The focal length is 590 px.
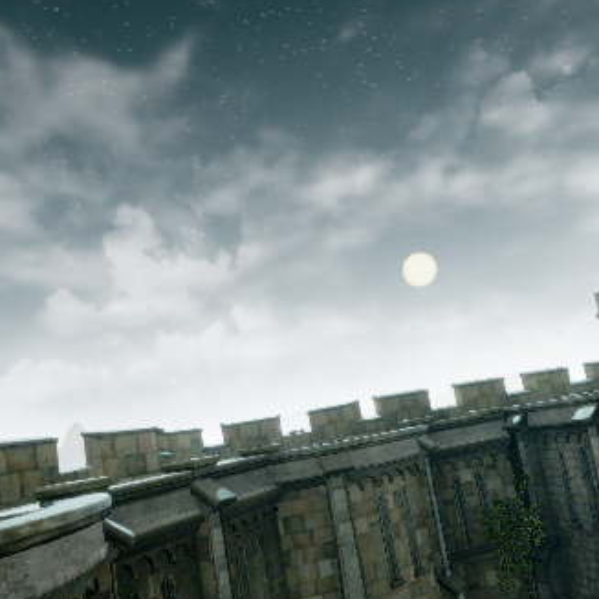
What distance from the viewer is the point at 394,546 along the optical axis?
16.4m

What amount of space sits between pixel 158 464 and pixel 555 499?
13458 mm

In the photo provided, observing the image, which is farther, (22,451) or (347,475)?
(347,475)

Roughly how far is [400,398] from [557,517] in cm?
741

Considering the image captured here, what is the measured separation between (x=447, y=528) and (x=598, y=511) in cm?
480

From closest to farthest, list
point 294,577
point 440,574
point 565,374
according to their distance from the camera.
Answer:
point 294,577, point 440,574, point 565,374

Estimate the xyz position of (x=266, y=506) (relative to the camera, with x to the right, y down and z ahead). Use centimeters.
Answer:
(-87, 567, 1537)

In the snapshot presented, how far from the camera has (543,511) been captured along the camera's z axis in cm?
1966

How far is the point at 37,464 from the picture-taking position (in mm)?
13737

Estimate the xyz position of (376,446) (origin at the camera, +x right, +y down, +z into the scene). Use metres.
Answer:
(2.26, 4.39, 16.77)

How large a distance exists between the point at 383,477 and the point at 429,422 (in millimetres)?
3824

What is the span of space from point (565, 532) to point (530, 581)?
224cm

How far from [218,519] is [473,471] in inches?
438

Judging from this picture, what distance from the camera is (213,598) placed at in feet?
40.0

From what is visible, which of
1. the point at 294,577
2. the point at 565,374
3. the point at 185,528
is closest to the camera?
the point at 185,528

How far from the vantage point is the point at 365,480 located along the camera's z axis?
16536 millimetres

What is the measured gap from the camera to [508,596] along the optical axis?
19343 millimetres

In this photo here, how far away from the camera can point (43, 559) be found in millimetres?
6401

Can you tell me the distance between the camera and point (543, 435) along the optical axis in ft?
65.7

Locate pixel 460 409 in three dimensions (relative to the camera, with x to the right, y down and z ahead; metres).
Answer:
(7.00, 4.93, 24.95)

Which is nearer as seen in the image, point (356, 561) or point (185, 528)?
point (185, 528)

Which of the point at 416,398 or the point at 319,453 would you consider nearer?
the point at 319,453

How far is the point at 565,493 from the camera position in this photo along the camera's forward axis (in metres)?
19.2
